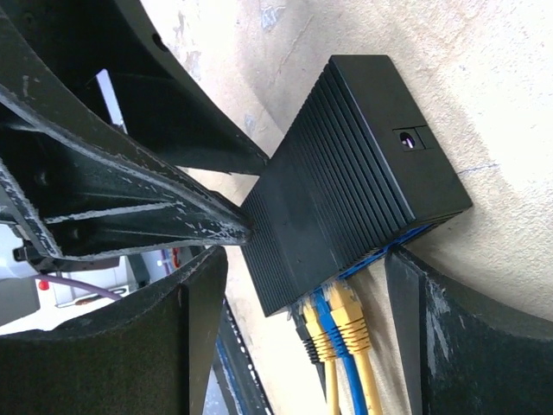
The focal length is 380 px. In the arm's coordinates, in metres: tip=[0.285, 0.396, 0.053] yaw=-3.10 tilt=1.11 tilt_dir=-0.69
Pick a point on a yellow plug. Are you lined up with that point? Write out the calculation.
Yellow plug: at (347, 315)
Where the gripper would land if lowered vertically: (333, 272)
Offset right in the image ≈ -0.004 m
Offset up in the image ≈ -0.023 m
Image right, in the arm's axes = (cos(yaw), sin(yaw)) = (cos(-3.10), sin(-3.10)) = (-0.999, -0.042)
Image up, in the arm's axes = (-sin(yaw), cos(yaw)) = (0.042, -0.999)
Move = offset right · image right + offset up · image up = -0.004 · (-0.999, -0.042) + (-0.023) · (0.042, -0.999) = (0.003, 0.023) m
Goal = tip + move = (0.285, 0.396) + (0.003, 0.023) = (0.288, 0.419) m
Length of the move = √(0.003² + 0.023²) = 0.023 m
Lined up (within 0.02 m)? 0.023 ≥ 0.02, so no
